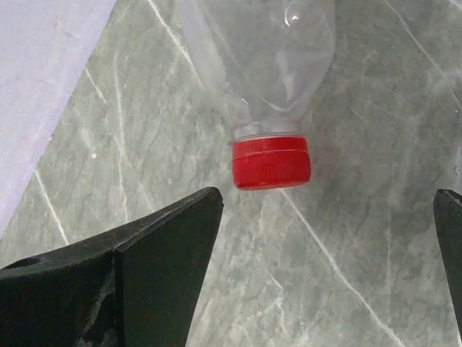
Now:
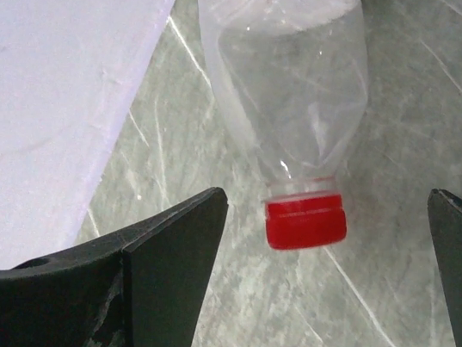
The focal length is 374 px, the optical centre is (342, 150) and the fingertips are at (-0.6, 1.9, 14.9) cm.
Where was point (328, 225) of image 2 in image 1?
[293, 164]
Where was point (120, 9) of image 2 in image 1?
out of view
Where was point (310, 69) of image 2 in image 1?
[282, 20]
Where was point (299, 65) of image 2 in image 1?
[272, 17]
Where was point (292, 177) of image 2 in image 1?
[260, 118]
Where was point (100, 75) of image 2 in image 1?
[53, 26]
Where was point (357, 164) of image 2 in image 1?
[322, 118]
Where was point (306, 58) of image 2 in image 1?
[279, 10]
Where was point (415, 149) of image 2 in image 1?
[377, 102]
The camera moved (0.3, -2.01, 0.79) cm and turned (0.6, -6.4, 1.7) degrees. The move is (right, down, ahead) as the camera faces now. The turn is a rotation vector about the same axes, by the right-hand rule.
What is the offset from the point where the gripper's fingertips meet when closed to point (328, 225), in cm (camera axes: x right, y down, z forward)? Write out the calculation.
Same point in image 1: (293, 164)
Lens distortion: small
Without the rotation = (293, 164) rotated by (-0.6, 6.4, -1.7) degrees = (336, 169)
Parallax in y = 169 - 225 = -56 px
Pixels from centre = 169 - 150 = 19 px
Depth = (focal length * move down - pixels from centre * move ahead) / parallax = (374 * (-2.01) - 19 * 0.79) / (-56) = (-751.74 - 15.01) / (-56) = -766.75 / (-56) = 13.7 cm
Right of the camera = (x - centre x) * depth / focal length = (328 - 342) * 13.7 / 374 = -0.5 cm
Down from the camera = (y - centre y) * depth / focal length = (225 - 150) * 13.7 / 374 = 2.7 cm
From the fingertips = (right, down, depth) - fingertips = (-0.5, 2.7, 13.7) - (-0.6, 1.9, 14.9) = (0.1, 0.8, -1.2) cm
Between the fingers? yes
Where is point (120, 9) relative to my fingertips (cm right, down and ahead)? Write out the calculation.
Same point in image 1: out of view, so can't triangulate
Estimated depth: about 21.7 cm
Right of the camera: about -13.0 cm
Down from the camera: about -8.3 cm
From the fingertips = (right, down, depth) - fingertips = (-13.0, -8.3, 21.7) - (-0.6, 1.9, 14.9) = (-12.4, -10.2, 6.8) cm
Between the fingers? no
